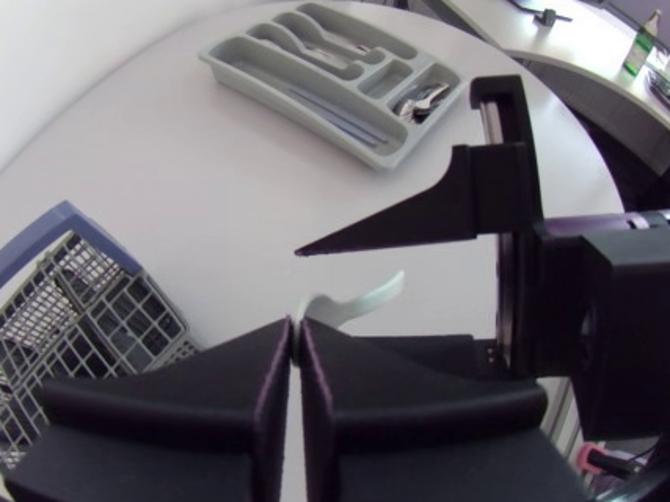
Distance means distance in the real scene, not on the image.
Please give distance of the spot at pixel (46, 316) from the spot at pixel (233, 80). Tell me briefly.
Answer:
Somewhere around 422 mm.
Is the spot at pixel (187, 223) at a shallower depth than the spot at pixel (112, 350)?
Answer:
Nope
Estimate how far from the lens the spot at pixel (46, 316) is. Tell me briefly.
Answer:
Around 212 mm.
Find which of the spot at pixel (90, 189) and the spot at pixel (518, 112) lies farther from the camera. Tell me briefly.
Answer:
the spot at pixel (90, 189)
